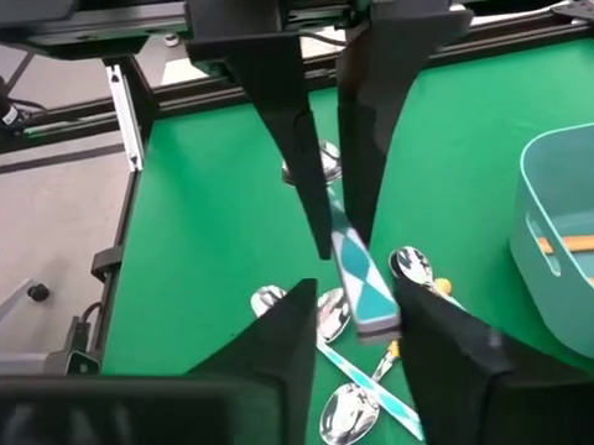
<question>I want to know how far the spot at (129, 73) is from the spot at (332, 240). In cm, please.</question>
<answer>57.8 cm.</answer>
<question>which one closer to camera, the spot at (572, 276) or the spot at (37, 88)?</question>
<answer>The spot at (572, 276).</answer>
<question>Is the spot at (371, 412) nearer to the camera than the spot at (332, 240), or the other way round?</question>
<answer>The spot at (332, 240).</answer>
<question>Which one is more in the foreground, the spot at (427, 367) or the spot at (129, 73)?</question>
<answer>The spot at (427, 367).</answer>
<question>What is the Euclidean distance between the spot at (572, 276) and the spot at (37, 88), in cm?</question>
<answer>308.4 cm.</answer>
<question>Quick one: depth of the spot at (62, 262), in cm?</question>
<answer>166.3 cm.</answer>
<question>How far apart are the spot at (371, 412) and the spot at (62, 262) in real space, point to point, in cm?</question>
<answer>167.8 cm.</answer>
